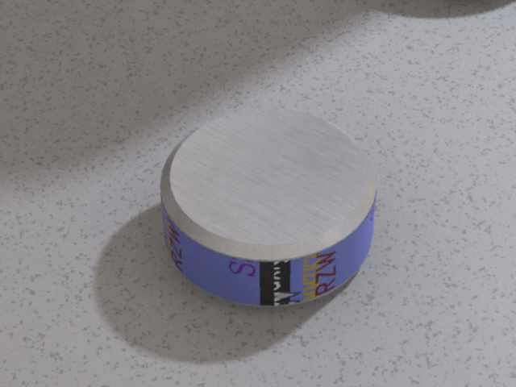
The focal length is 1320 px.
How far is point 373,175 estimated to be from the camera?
521 mm

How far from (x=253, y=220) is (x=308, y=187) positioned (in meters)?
0.028

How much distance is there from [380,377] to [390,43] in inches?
7.84

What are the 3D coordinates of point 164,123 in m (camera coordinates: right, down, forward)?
(-0.042, -0.031, 0.592)

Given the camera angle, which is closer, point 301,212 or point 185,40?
point 301,212

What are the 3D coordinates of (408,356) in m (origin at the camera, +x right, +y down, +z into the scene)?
(0.056, 0.061, 0.497)

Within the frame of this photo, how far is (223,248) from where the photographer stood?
1.620ft

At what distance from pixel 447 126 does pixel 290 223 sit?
0.123 metres

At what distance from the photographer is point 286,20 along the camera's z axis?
0.645 metres

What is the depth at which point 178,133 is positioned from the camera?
1.928 feet

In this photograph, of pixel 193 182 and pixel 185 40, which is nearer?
pixel 193 182

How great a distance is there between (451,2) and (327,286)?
20.6cm

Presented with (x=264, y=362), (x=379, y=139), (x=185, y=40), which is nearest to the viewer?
(x=264, y=362)

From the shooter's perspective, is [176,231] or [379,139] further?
[379,139]

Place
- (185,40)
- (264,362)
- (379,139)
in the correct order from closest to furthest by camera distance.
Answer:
(264,362)
(379,139)
(185,40)

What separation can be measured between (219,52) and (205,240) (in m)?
0.157

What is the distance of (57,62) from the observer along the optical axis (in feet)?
2.048

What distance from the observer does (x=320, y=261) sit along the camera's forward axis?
0.499 m

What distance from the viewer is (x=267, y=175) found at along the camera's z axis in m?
0.517

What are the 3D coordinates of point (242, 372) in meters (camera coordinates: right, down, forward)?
(-0.006, 0.066, 0.493)

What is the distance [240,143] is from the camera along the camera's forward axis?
20.88 inches

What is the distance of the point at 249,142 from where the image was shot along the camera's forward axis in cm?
53.1

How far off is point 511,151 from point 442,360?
12.2 centimetres
